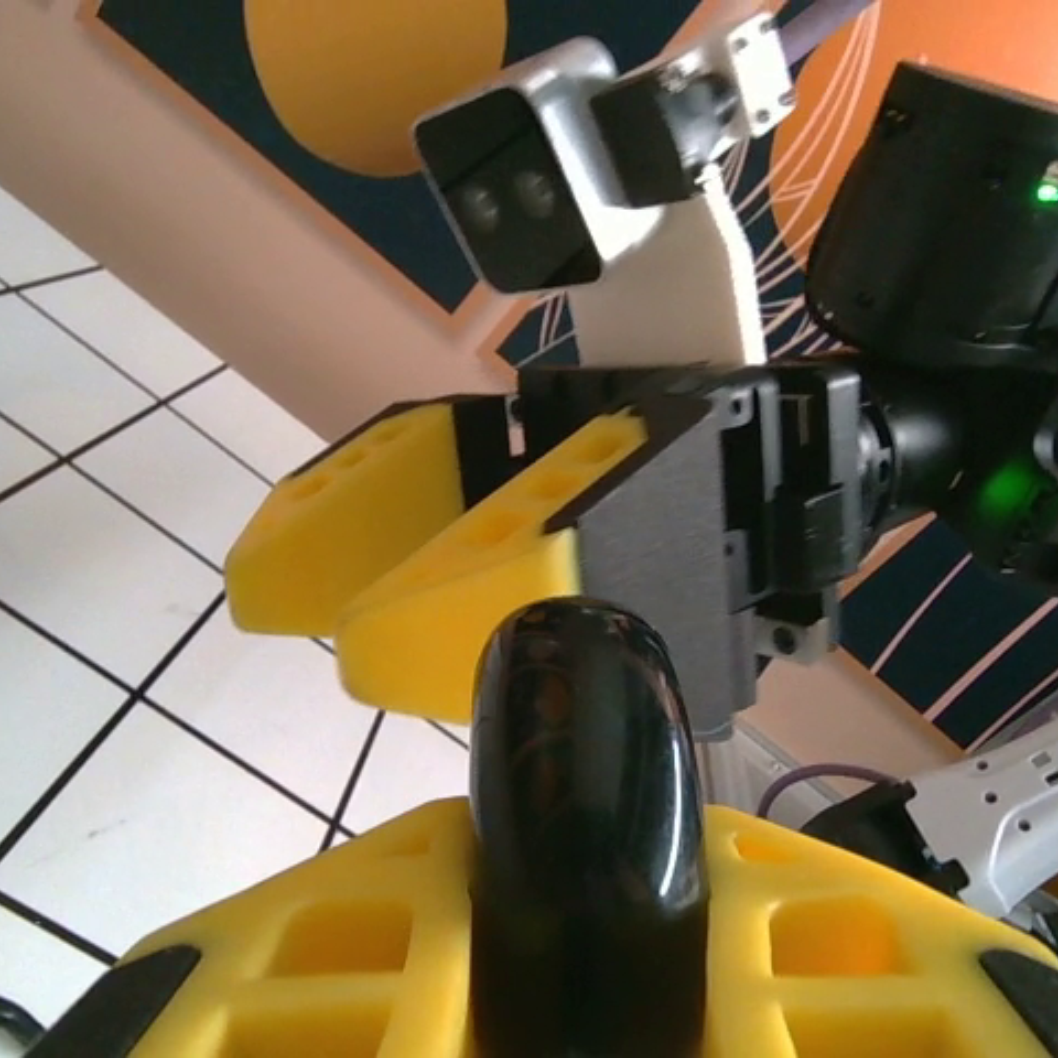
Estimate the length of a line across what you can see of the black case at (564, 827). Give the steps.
Real size ≈ 1.8 cm
Endpoints: (475, 829), (702, 826)
Size in the image = √((702 − 475)² + (829 − 826)²) = 227 px
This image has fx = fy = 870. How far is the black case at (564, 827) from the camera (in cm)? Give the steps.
Distance from the camera = focal length × real size / size in the image = 870 × 1.8 / 227 = 6.9 cm
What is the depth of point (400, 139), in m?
0.61
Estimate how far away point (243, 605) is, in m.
0.17
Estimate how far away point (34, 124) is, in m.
0.61
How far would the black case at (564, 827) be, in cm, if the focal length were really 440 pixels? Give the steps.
Distance from the camera = focal length × real size / size in the image = 440 × 1.8 / 227 = 3.5 cm
